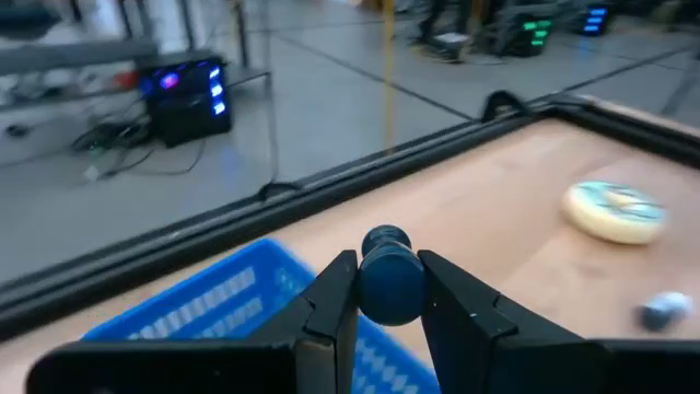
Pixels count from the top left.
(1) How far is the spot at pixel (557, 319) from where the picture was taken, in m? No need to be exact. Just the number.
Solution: 0.26
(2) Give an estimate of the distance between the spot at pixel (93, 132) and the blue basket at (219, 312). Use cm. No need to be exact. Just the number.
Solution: 254
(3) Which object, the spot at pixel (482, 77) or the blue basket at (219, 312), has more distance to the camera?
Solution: spot at pixel (482, 77)
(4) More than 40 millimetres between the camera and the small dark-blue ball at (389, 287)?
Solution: Yes.
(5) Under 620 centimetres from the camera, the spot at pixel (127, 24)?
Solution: Yes.
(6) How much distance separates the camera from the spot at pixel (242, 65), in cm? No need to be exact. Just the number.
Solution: 296
